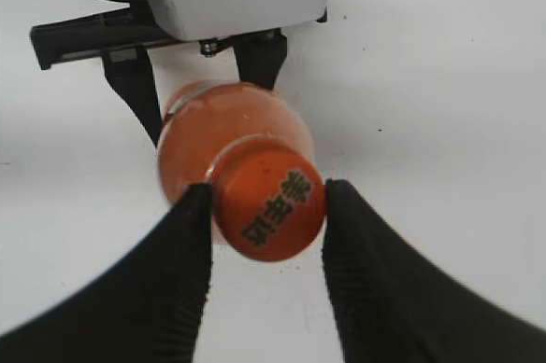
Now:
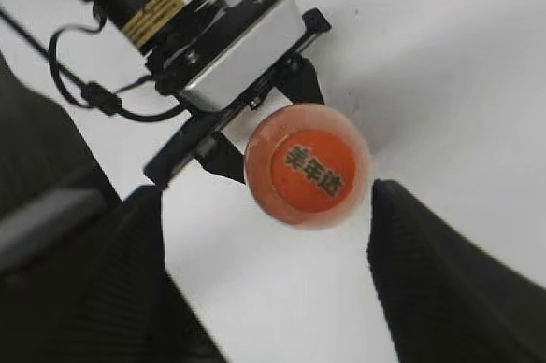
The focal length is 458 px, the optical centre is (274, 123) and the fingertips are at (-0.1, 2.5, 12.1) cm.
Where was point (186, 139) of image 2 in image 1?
[106, 34]
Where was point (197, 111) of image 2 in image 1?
[145, 17]
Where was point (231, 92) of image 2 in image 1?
[206, 31]
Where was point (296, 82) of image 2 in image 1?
[257, 53]
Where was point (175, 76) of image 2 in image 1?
out of view
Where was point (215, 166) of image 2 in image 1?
[121, 84]
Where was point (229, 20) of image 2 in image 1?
out of view
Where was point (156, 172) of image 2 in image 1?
[45, 43]
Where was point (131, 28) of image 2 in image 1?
out of view
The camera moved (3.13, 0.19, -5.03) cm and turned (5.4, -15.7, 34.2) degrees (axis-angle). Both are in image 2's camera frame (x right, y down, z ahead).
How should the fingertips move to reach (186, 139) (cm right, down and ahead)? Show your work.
Same point in image 1: (106, 34)
Lens distortion: small
Corrected for the turn = (106, 34) rotated by (-5.4, 15.7, -34.2) degrees = (225, 147)
Parallax in x = 225 − 186 = 39 px
Pixels from centre = 225 − 274 = -49 px
Depth = (focal length × move right − pixels from centre × move ahead) / parallax = (458 × 3.13 − (-49) × (-5.03)) / 39 = (1433.54 − 246.47) / 39 = 1187.07 / 39 = 30.4 cm
Right of the camera = (x − centre x) × depth / focal length = (186 − 274) × 30.4 / 458 = -5.8 cm
Down from the camera = (y − centre y) × depth / focal length = (139 − 123) × 30.4 / 458 = 1.1 cm
From the fingertips = (right, down, depth) − fingertips = (-5.8, 1.1, 30.4) − (-0.1, 2.5, 12.1) = (-5.7, -1.4, 18.3) cm
Between the fingers? no
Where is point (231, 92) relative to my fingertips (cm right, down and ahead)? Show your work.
Same point in image 1: (206, 31)
Lens distortion: small
Corrected for the turn = (206, 31) rotated by (-5.4, 15.7, -34.2) degrees = (299, 91)
Parallax in x = 299 − 231 = 68 px
Pixels from centre = 299 − 274 = 25 px
Depth = (focal length × move right − pixels from centre × move ahead) / parallax = (458 × 3.13 − 25 × (-5.03)) / 68 = (1433.54 − (-125.75)) / 68 = 1559.29 / 68 = 22.9 cm
Right of the camera = (x − centre x) × depth / focal length = (231 − 274) × 22.9 / 458 = -2.1 cm
Down from the camera = (y − centre y) × depth / focal length = (92 − 123) × 22.9 / 458 = -1.6 cm
From the fingertips = (right, down, depth) − fingertips = (-2.1, -1.6, 22.9) − (-0.1, 2.5, 12.1) = (-2.0, -4.1, 10.8) cm
Between the fingers? no
